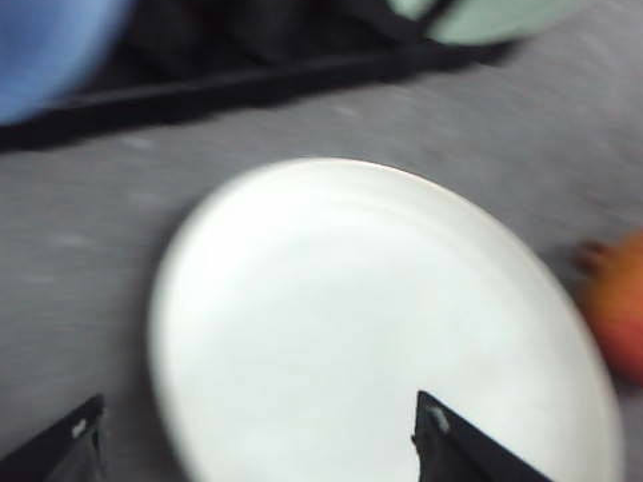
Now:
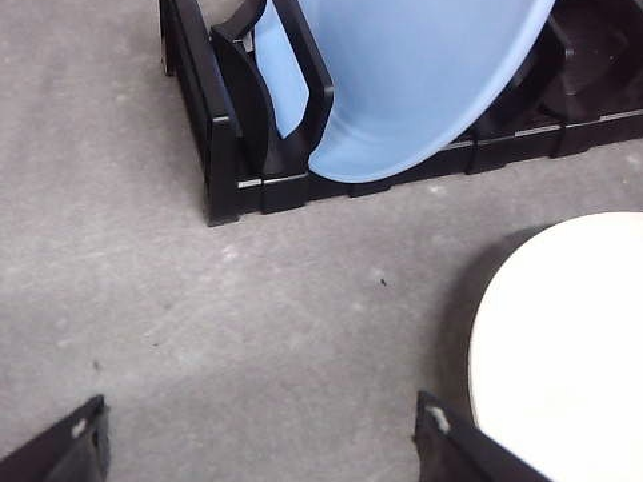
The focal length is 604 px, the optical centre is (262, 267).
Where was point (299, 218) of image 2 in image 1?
out of view
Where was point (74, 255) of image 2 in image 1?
out of view
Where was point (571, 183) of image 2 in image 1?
[283, 134]
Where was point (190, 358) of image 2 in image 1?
out of view
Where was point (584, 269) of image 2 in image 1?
[288, 219]
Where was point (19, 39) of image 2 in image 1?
out of view
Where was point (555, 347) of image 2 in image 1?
[260, 303]
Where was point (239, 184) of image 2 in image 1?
out of view
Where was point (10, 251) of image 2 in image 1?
out of view
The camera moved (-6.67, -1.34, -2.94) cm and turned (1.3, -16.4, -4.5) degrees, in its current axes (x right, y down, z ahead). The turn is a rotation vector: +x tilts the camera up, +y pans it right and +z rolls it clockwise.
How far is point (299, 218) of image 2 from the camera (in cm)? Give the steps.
Match in image 1: out of view, so can't triangulate
Depth ≈ 32.8 cm
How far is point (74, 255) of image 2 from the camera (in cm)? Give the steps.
Match in image 1: out of view, so can't triangulate
Depth ≈ 30.4 cm
